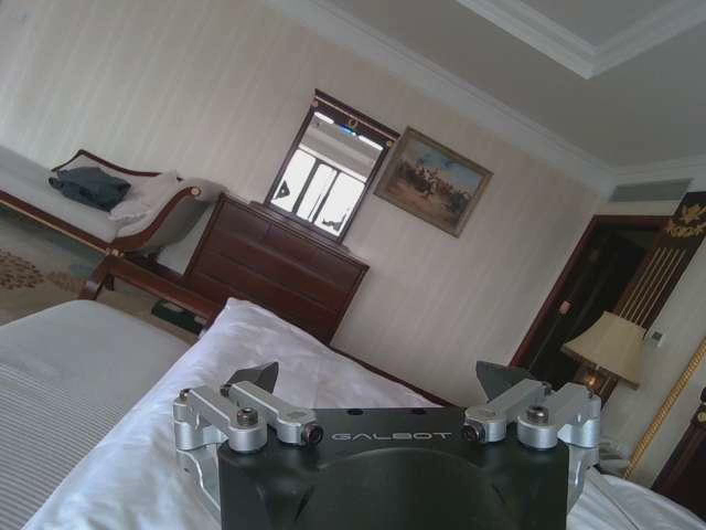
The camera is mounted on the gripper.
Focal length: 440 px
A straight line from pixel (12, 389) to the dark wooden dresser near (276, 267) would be 7.2 ft long.
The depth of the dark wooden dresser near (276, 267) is 10.1 ft.
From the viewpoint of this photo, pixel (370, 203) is 11.7 ft away.
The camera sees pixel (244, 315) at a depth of 5.0 ft.
